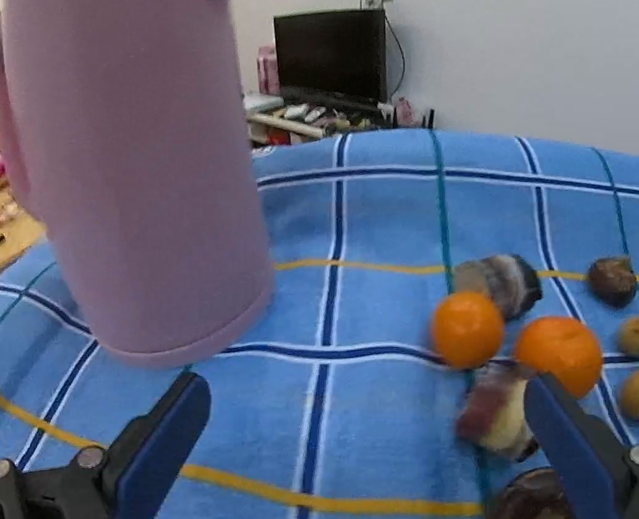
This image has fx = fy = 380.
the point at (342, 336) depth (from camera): 204mm
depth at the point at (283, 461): 147mm
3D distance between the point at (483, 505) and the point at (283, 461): 87mm
